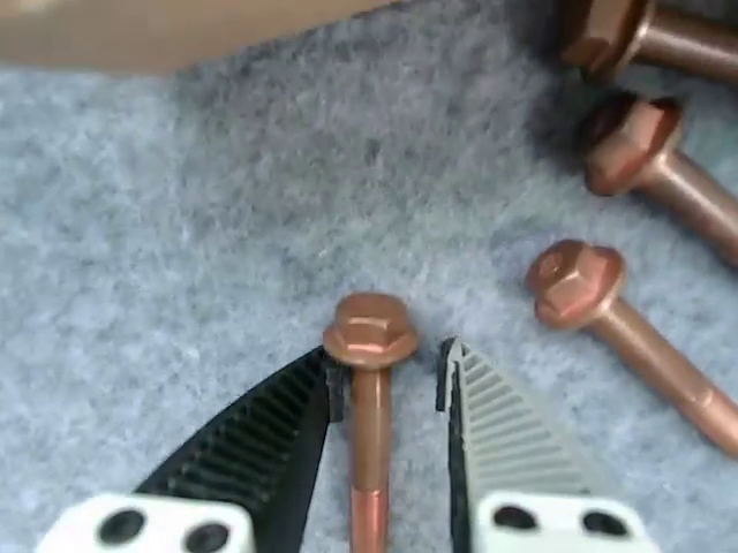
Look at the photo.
How far away does point <303, 424> sit from the point where this was shot? Use inches. Number only. 3.9
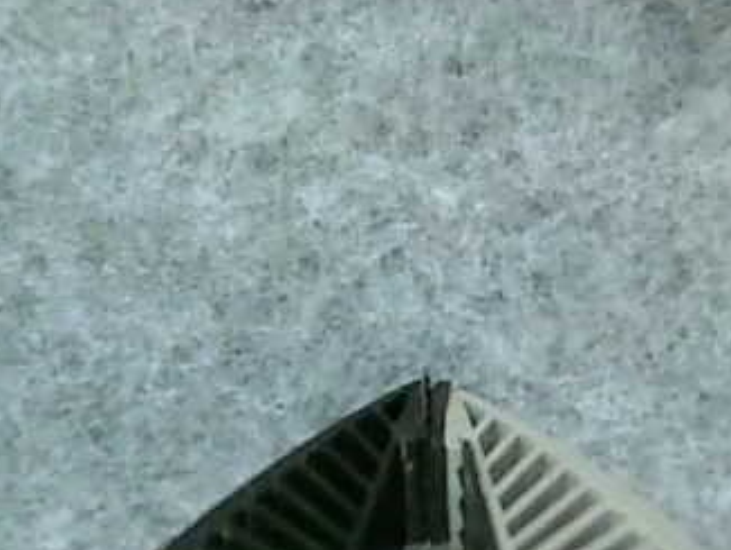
How far away does point <662, 151> sit from the point where this was shot? Use inches. Number only. 4.3
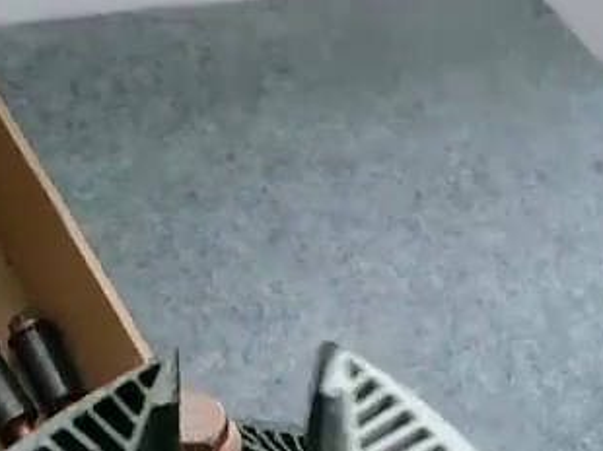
How far away does point <390, 253> sit from the point where this was shot? Use inches. Number only. 19.4
